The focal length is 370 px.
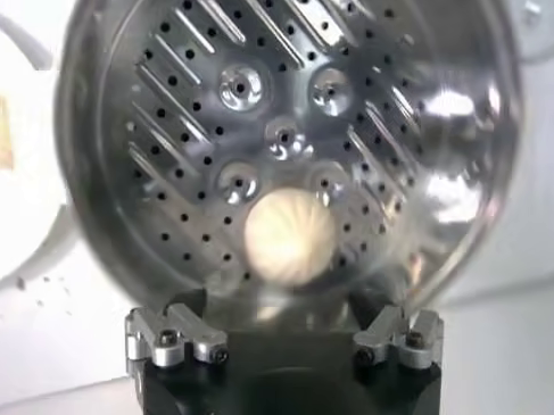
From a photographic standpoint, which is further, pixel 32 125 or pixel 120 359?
pixel 120 359

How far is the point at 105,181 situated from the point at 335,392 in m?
0.21

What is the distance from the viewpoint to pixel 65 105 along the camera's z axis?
200mm

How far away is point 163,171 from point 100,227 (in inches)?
2.84

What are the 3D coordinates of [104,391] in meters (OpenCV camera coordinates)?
(-0.218, 0.232, 0.455)

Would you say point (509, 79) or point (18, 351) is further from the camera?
point (18, 351)

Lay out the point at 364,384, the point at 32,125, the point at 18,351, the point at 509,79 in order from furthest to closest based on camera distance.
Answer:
the point at 18,351 > the point at 509,79 > the point at 32,125 > the point at 364,384

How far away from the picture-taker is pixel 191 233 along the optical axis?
0.985ft

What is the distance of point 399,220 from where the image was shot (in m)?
0.33

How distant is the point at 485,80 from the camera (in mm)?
269

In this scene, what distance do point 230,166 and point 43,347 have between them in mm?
355

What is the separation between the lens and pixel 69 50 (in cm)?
19.6

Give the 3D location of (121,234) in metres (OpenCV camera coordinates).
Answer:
(-0.113, 0.020, 0.264)

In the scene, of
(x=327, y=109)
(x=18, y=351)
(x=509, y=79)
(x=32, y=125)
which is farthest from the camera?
(x=18, y=351)

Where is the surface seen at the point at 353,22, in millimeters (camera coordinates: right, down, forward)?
(58, -143, 289)

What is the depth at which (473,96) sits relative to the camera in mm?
283

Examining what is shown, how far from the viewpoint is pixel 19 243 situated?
1.308ft

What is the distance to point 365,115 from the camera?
0.31 m

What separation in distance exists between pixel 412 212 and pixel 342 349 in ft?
0.64

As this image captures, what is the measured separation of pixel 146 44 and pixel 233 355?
222mm

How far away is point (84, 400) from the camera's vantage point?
17.76 inches

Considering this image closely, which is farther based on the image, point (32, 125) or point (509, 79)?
point (509, 79)

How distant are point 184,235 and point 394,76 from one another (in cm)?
21.3
